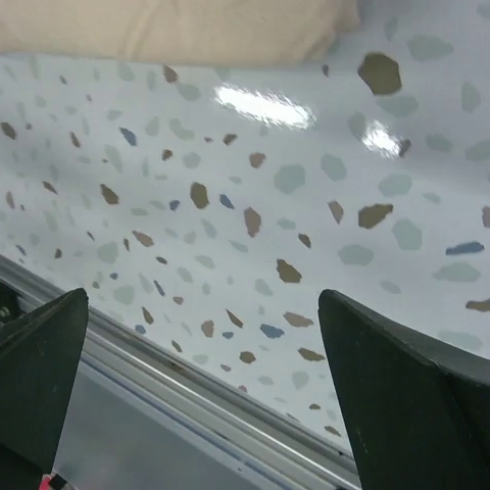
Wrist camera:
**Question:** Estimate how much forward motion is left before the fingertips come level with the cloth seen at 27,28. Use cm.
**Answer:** Around 14.9 centimetres forward.

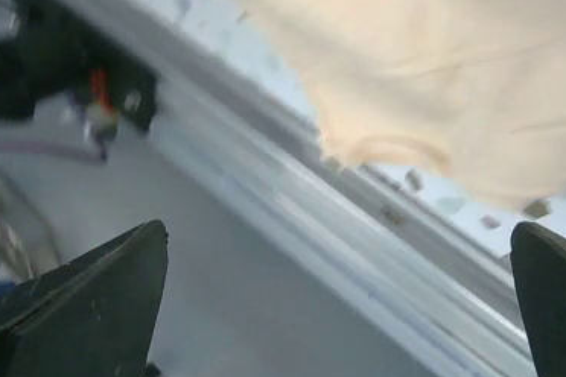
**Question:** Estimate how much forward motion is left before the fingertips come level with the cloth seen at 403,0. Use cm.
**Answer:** Around 11.3 centimetres forward.

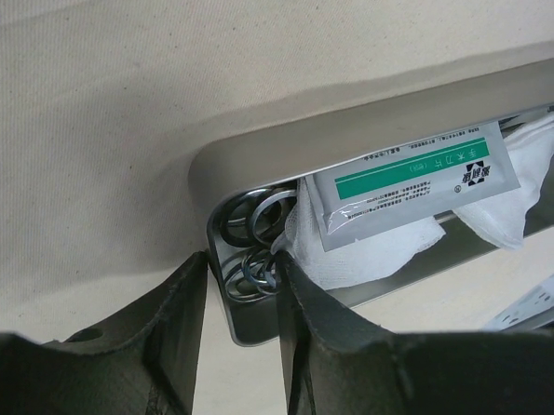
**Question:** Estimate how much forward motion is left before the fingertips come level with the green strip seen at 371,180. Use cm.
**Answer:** Around 0.9 centimetres forward.

